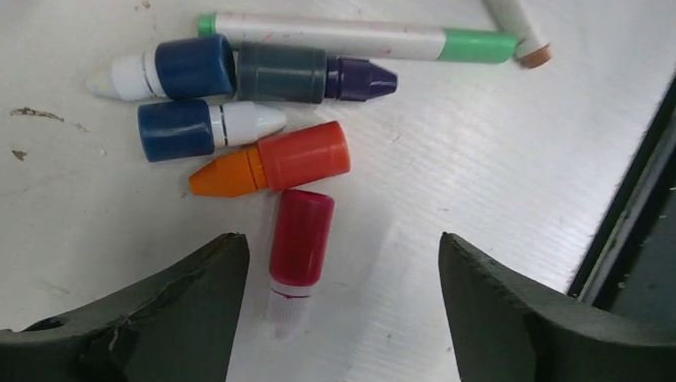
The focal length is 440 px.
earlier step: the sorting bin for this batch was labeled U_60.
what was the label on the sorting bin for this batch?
the bin was labeled U_60.
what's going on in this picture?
a gripper's two dark fingers are over a scuffed pale surface with several colorful little tubes and a couple of markers lying on it.
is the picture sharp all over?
no, a bit soft and grainy
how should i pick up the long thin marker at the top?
grip it gently across the middle of its barrel so it doesn't roll or tip.
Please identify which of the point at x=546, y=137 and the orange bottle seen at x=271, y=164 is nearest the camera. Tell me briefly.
The orange bottle seen at x=271, y=164 is closer to the camera.
